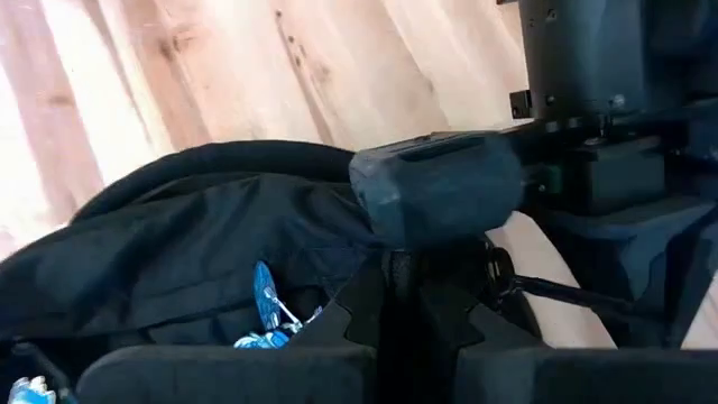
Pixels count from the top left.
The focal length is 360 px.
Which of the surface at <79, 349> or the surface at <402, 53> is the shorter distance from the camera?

The surface at <79, 349>.

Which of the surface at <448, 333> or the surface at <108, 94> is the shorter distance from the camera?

The surface at <448, 333>.

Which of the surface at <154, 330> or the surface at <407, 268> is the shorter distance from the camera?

The surface at <407, 268>.

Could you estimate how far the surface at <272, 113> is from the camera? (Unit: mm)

Roughly 297 millimeters.

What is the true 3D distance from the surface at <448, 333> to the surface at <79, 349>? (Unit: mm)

That's roughly 251 millimeters.

